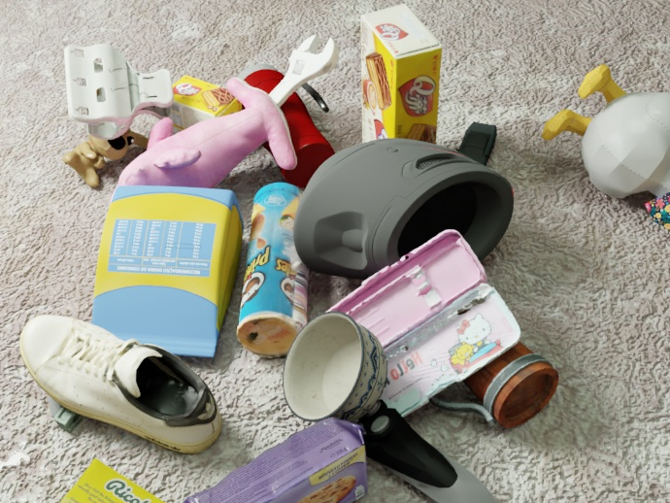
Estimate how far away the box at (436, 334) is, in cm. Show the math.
Opposite edges: (381, 398), (514, 315)
True size across the line of sight ≈ 16.7 cm
Size in the image = √((514 − 381)² + (398 − 315)²) = 157 px
Focal length ≈ 890 px
Depth = focal length × true size ÷ size in the image = 890 × 16.7 ÷ 157 = 94.7 cm
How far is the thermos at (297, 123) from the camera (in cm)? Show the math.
Opposite edges: (247, 68), (306, 185)
True size across the line of sight ≈ 18.4 cm
Size in the image = √((306 − 247)² + (185 − 68)²) = 131 px
Depth = focal length × true size ÷ size in the image = 890 × 18.4 ÷ 131 = 125.0 cm
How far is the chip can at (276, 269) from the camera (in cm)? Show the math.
Opposite edges: (290, 183), (268, 356)
True size across the line of sight ≈ 21.0 cm
Size in the image = √((290 − 268)² + (356 − 183)²) = 174 px
Depth = focal length × true size ÷ size in the image = 890 × 21.0 ÷ 174 = 107.4 cm
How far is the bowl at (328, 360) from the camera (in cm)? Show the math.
Opposite edges: (336, 311), (336, 417)
True size across the line of sight ≈ 10.9 cm
Size in the image = 417 − 311 = 106 px
Depth = focal length × true size ÷ size in the image = 890 × 10.9 ÷ 106 = 91.5 cm
